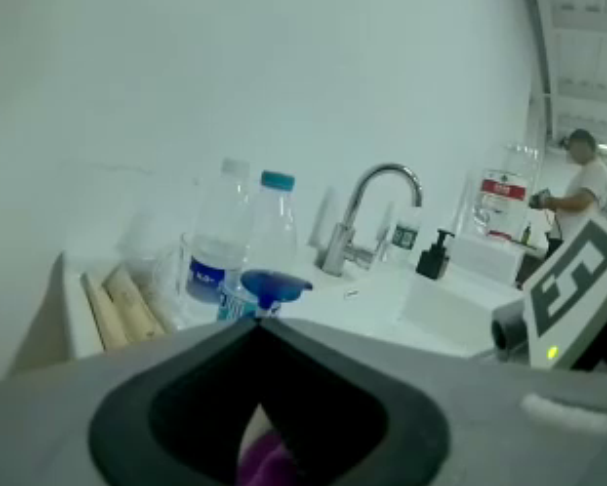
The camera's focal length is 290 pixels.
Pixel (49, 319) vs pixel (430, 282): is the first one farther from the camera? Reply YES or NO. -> NO
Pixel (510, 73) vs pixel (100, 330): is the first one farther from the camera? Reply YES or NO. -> YES
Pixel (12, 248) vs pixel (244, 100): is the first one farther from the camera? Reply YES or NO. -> NO
